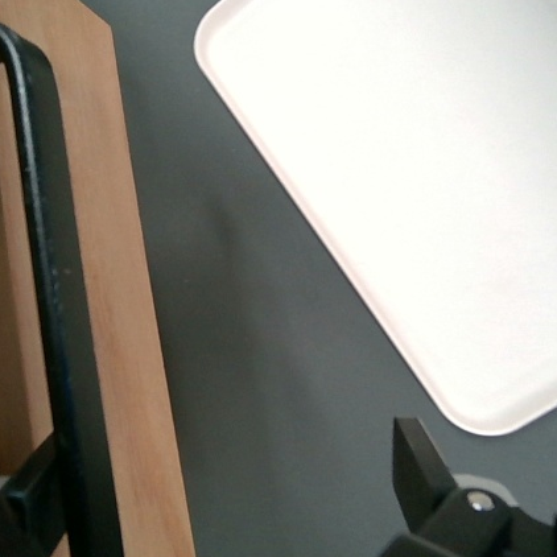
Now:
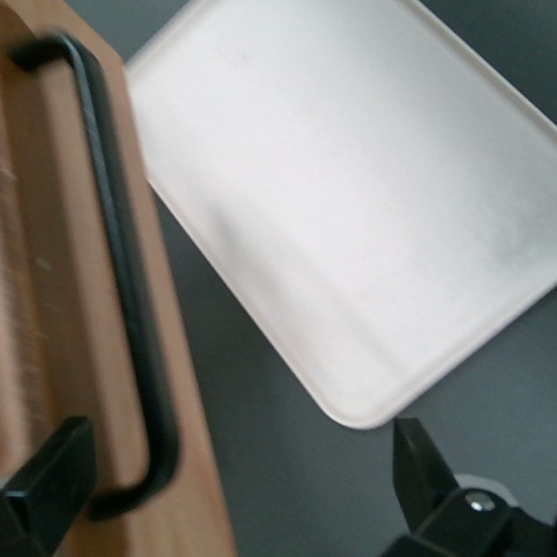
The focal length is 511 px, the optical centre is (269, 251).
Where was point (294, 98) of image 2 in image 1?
[430, 47]
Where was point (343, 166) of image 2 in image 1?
[486, 134]
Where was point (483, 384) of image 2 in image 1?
out of view
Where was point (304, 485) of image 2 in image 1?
hidden
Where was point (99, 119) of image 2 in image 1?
moved
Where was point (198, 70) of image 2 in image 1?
[312, 7]
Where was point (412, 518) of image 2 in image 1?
on the gripper
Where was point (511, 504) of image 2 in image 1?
on the gripper
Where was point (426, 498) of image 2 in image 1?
on the gripper
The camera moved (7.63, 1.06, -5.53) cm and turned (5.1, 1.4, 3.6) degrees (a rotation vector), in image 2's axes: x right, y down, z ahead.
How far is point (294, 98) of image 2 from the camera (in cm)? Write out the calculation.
Match in image 1: (430, 47)
Lens distortion: small
Without the rotation = (430, 47) rotated by (-5.1, -1.4, -3.6) degrees = (400, 90)
Disparity in x = 400 - 294 = 106 px
Pixels from centre = 400 - 269 = 131 px
Depth = (focal length * move right - pixels from centre * move ahead) / disparity = (511 * 7.63 - 131 * (-5.53)) / 106 = (3898.93 - (-724.43)) / 106 = 4623.36 / 106 = 43.6 cm
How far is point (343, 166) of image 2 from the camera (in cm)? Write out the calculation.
Match in image 1: (486, 134)
Lens distortion: small
Without the rotation = (486, 134) rotated by (-5.1, -1.4, -3.6) degrees = (462, 169)
Disparity in x = 462 - 343 = 119 px
Pixels from centre = 462 - 269 = 193 px
Depth = (focal length * move right - pixels from centre * move ahead) / disparity = (511 * 7.63 - 193 * (-5.53)) / 119 = (3898.93 - (-1067.29)) / 119 = 4966.22 / 119 = 41.7 cm
